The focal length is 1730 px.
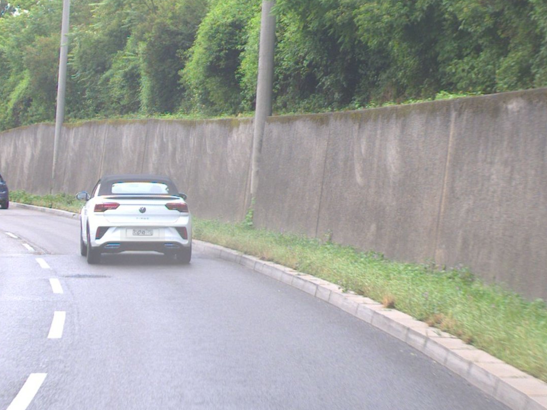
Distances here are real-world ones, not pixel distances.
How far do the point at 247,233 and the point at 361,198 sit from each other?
5004 mm

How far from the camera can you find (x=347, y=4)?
33952 mm

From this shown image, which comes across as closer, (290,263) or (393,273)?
(393,273)

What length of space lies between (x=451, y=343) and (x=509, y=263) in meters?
4.40

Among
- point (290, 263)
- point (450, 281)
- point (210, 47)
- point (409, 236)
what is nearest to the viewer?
point (450, 281)

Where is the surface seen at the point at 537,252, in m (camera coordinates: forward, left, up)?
(17.82, -2.71, -0.48)

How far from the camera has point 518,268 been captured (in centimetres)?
1828

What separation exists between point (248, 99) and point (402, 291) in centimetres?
2723

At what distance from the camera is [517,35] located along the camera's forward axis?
79.1 feet

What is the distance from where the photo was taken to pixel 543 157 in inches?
708

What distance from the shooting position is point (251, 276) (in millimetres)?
25552

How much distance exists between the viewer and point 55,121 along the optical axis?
248 ft

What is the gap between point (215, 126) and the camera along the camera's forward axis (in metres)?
45.3

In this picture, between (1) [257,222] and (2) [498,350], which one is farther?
(1) [257,222]

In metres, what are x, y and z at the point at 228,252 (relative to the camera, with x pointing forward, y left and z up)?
(32.76, 0.86, -0.89)

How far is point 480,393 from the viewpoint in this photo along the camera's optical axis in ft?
40.8

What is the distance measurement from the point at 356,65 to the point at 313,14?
123 inches

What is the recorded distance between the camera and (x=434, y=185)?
2349 centimetres

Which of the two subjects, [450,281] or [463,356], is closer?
[463,356]

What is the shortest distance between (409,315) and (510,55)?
1010 centimetres

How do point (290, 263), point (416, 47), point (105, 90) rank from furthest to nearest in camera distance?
point (105, 90), point (416, 47), point (290, 263)

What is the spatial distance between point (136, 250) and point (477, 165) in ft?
29.5

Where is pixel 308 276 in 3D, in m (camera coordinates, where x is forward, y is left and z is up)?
(23.97, -0.49, -0.98)
